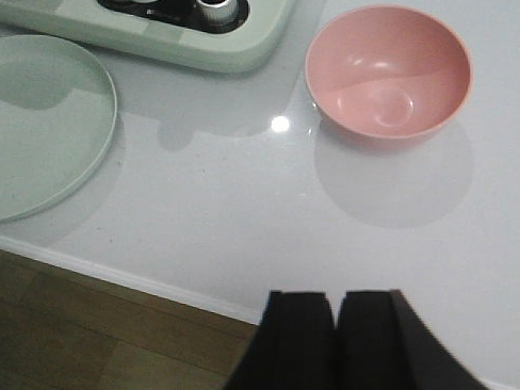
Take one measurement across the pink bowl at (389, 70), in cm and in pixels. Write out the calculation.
Physical size ≈ 13.1 cm
Edge pixels: (306, 64), (470, 80)
Size in pixels = √((470 − 306)² + (80 − 64)²) = 165 px
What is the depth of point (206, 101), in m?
0.47
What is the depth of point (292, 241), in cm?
41.6
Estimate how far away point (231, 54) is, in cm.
42.8
